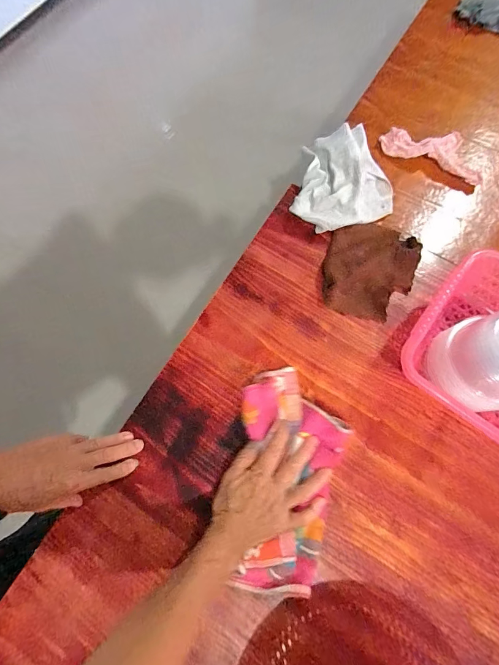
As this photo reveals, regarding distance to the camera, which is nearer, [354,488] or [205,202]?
[354,488]

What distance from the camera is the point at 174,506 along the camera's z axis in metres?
0.44

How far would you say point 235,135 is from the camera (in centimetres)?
134.7

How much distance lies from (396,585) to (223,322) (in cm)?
39.3

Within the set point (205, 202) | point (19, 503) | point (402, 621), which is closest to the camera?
point (19, 503)

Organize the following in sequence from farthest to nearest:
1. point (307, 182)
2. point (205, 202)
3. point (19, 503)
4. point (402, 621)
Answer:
point (205, 202) → point (307, 182) → point (402, 621) → point (19, 503)

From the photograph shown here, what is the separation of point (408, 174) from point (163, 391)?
0.53 m

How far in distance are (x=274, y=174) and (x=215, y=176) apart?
0.769 ft

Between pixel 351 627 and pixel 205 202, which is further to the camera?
pixel 205 202

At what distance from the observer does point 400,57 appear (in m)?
0.64

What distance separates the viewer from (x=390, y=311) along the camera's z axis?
0.51m

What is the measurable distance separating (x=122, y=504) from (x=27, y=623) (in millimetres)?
160

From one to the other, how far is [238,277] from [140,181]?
129.2 cm

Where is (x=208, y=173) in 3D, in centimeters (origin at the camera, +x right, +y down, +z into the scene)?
(-16.1, -62.7, 136.5)

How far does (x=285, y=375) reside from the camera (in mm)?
476

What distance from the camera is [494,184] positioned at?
0.57 m

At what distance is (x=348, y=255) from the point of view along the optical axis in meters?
0.52

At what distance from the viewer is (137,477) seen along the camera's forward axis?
1.466 feet

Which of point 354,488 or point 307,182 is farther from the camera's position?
point 307,182

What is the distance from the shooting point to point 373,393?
474mm

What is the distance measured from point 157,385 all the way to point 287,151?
3.748 feet

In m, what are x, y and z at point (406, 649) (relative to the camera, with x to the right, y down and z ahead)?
(0.178, 0.359, 0.388)

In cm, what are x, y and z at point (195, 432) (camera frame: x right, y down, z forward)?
(-7.4, 13.6, 46.6)
